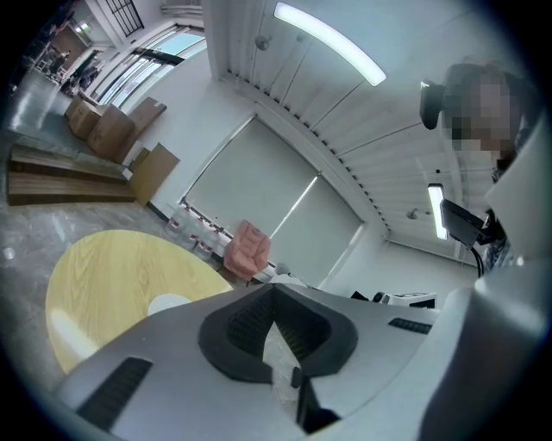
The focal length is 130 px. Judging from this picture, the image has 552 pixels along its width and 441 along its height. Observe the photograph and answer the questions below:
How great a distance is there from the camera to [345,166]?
2155mm

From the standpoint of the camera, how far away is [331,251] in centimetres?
243.8

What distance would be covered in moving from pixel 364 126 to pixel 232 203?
2231 millimetres

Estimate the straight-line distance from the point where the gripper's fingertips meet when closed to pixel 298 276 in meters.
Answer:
2.504

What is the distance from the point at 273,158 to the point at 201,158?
120.0 cm

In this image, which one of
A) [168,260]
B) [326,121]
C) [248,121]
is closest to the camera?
[168,260]

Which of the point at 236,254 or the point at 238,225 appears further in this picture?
the point at 238,225

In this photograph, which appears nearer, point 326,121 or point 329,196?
point 326,121

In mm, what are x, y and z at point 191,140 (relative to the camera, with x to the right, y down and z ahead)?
(-1318, -1266, 1712)

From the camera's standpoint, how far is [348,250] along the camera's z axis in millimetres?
2404

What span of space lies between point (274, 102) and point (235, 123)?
2.591 feet

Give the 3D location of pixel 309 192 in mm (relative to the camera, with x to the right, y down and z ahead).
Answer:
(659, -486, 2299)

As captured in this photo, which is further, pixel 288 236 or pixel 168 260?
pixel 288 236

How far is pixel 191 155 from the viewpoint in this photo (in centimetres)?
174.2

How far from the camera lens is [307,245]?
233.3 centimetres

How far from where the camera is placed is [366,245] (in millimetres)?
2408

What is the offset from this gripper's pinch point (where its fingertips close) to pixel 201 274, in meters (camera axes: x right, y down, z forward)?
(-0.294, 0.169, 0.352)

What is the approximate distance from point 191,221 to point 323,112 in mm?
2472

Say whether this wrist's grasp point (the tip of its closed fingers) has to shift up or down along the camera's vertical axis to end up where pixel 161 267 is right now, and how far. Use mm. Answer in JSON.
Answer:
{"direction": "down", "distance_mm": 101}

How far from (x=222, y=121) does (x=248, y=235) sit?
196.4 cm

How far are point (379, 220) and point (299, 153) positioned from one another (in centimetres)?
226.3

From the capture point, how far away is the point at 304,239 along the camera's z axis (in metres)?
2.317

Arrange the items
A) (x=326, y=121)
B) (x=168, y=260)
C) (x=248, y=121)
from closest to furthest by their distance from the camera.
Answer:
(x=168, y=260), (x=326, y=121), (x=248, y=121)

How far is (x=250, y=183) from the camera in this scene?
2.109 metres

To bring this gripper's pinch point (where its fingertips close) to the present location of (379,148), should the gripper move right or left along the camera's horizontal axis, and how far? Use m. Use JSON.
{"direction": "right", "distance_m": 1.453}

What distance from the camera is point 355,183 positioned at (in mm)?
2230

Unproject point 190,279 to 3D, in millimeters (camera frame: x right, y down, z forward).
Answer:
(-289, 212, 387)
